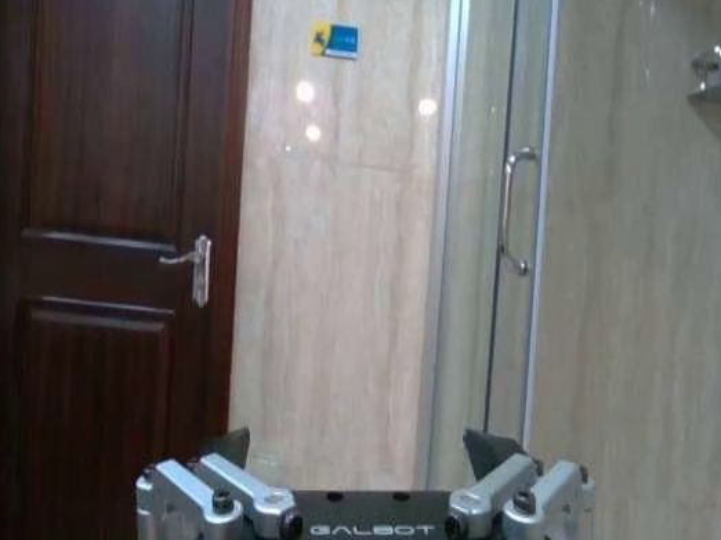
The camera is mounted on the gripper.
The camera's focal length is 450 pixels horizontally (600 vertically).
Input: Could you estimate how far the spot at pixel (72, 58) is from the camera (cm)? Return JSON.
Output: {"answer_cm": 119.3}
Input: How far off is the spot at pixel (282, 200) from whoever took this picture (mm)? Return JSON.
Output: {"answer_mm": 1150}
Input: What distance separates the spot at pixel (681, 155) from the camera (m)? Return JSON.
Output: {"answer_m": 1.278}
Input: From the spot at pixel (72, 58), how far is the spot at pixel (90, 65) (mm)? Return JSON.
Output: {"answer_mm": 50}
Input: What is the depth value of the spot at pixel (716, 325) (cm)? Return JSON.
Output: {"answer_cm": 127.3}
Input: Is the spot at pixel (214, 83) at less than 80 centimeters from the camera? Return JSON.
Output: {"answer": false}
